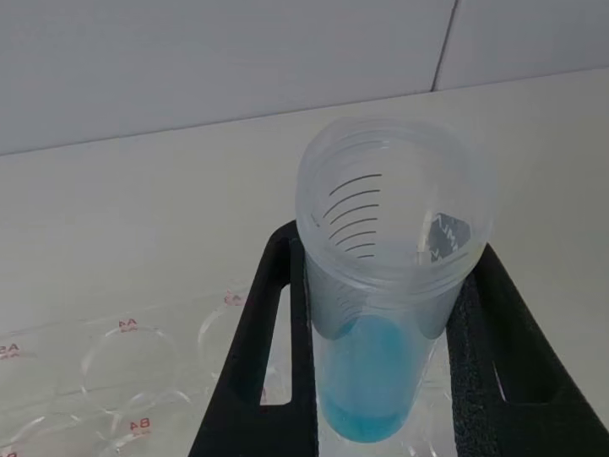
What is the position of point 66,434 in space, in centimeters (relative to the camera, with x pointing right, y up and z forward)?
(-10.3, -9.0, 23.7)

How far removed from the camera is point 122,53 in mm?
310

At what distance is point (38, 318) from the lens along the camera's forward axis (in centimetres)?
27.5

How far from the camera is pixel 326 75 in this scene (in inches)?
14.17

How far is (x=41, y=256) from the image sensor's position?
30.0cm

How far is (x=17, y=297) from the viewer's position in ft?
0.926

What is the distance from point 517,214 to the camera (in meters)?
0.328

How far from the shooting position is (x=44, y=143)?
34.0cm

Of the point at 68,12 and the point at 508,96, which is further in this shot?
the point at 508,96

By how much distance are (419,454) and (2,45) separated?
0.286 metres

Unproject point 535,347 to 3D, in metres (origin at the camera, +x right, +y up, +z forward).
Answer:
(0.037, -0.019, 0.084)

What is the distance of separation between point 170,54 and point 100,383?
0.183m

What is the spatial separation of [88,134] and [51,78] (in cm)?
4.2

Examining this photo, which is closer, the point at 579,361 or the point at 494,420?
the point at 494,420

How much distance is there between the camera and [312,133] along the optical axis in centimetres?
36.7

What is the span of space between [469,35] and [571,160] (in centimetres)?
10.8

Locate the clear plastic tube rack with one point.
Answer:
(7, 403)

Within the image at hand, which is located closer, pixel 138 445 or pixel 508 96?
pixel 138 445
